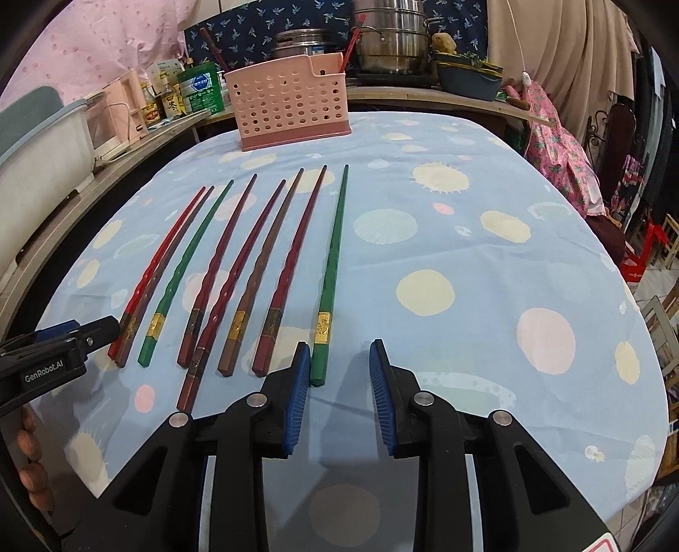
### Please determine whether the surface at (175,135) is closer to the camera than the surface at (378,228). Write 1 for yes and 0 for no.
0

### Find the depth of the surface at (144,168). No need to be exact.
17 inches.

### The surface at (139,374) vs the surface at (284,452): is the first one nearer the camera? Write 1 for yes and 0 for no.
0

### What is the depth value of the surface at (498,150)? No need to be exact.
12 inches.

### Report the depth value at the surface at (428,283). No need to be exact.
6 inches.

